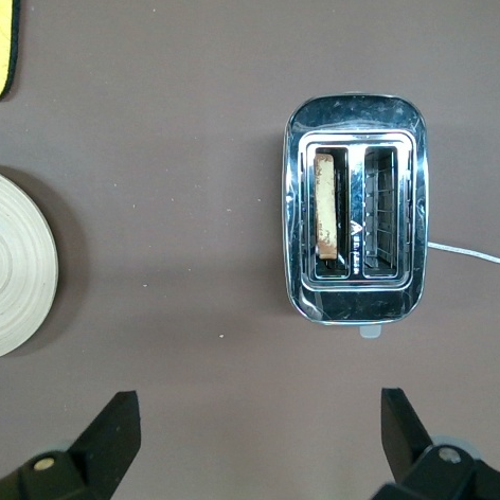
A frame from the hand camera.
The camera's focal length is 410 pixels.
from the camera's view, the plate @ (1, 250) is, relative to the toaster, on the left.
The way the toaster must go, vertically in the frame, to land at the plate @ (1, 250) is down.
